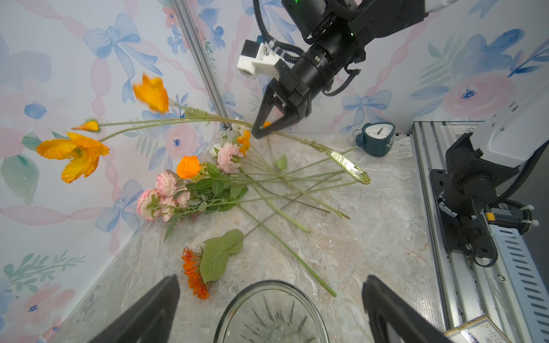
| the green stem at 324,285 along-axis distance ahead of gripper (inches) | 6.8 |
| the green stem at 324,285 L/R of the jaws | right |
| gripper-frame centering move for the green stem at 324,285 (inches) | right: 4.0, down: 9.9 |
